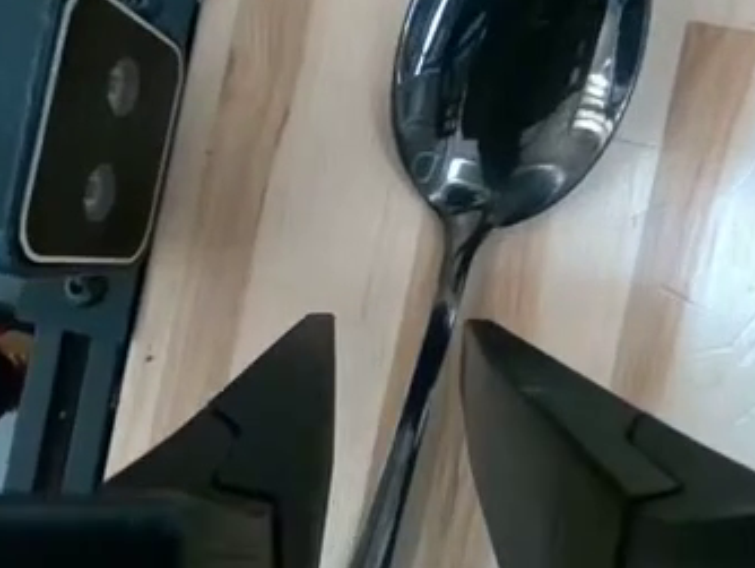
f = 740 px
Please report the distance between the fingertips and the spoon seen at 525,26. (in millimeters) About 56 mm.
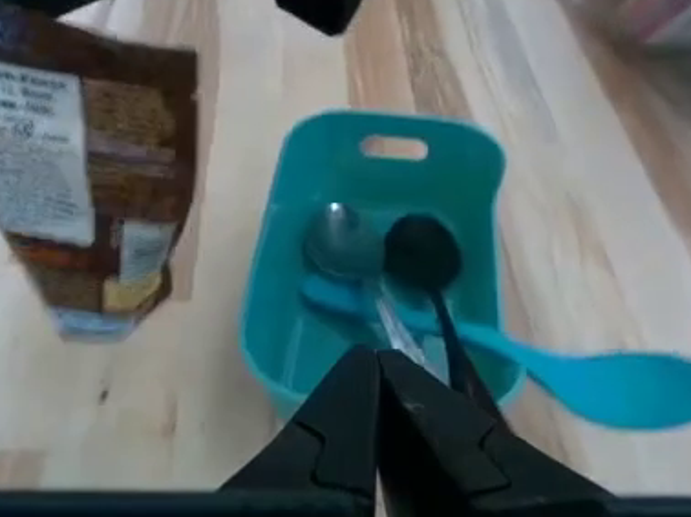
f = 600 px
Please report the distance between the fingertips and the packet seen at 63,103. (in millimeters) About 117 mm.
